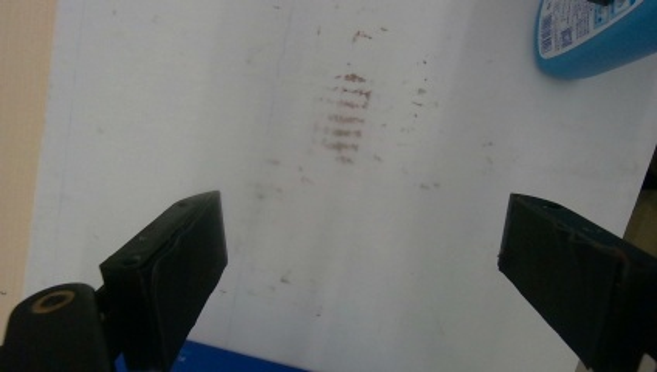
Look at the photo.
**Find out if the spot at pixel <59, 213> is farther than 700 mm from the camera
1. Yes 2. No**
2.

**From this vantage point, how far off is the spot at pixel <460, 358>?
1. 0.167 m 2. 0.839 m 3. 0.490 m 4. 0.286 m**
4.

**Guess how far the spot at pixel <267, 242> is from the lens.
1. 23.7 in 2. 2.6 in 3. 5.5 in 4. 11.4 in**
4.

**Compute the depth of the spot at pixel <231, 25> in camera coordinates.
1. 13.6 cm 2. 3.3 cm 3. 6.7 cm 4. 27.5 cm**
4.

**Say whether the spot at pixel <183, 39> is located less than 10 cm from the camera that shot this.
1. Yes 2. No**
2.

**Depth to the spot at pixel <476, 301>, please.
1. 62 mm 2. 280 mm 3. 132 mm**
2.

